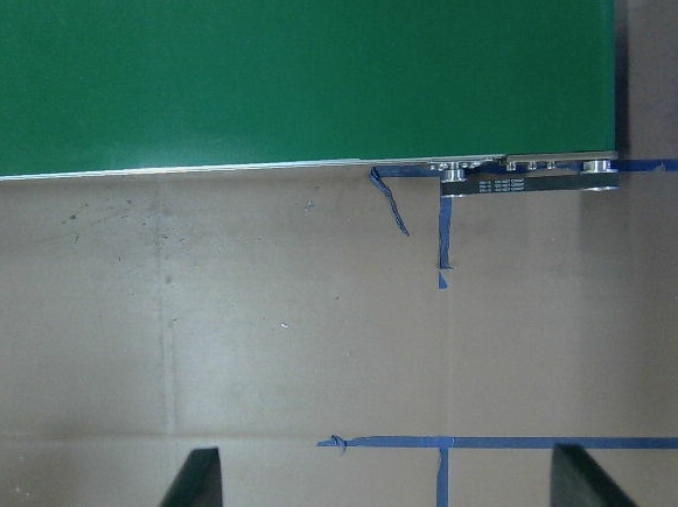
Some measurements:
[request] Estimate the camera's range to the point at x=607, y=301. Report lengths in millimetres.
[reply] approximately 461 millimetres
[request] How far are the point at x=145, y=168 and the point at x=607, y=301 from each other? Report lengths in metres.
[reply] approximately 0.392 metres
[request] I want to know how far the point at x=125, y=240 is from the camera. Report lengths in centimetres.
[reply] approximately 48.6 centimetres
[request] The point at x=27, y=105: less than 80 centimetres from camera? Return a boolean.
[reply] true
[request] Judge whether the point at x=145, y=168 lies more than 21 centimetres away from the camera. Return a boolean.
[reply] true
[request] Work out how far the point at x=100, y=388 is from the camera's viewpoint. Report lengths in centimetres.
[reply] approximately 49.5 centimetres
